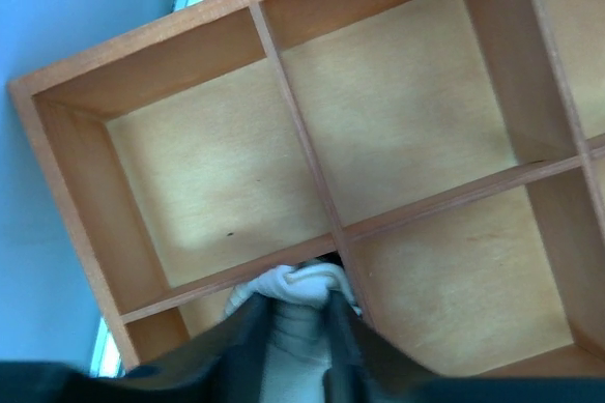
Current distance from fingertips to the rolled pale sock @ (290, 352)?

1.9cm.

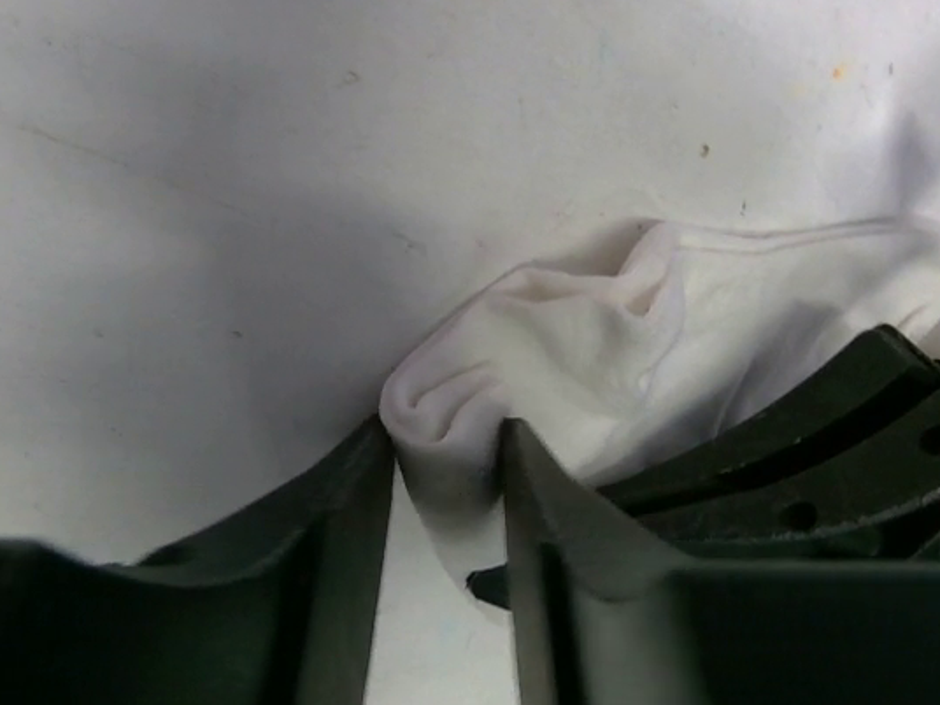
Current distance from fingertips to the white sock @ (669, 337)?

5.8cm.

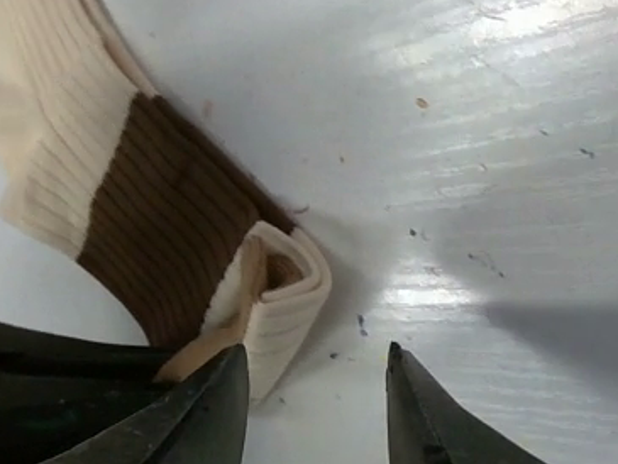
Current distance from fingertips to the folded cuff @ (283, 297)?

2.9cm.

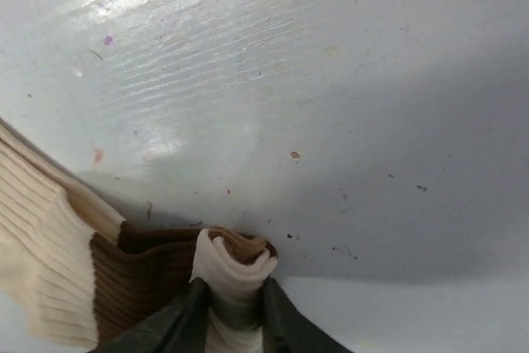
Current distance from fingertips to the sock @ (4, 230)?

10.7cm.

